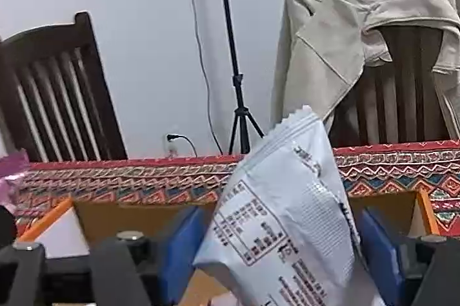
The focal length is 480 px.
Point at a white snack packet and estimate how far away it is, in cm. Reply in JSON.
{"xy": [282, 241], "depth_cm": 11.7}
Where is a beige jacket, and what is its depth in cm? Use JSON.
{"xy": [333, 20], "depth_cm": 116.0}
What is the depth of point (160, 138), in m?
1.588
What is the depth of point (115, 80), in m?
1.343
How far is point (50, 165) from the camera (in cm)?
73.5
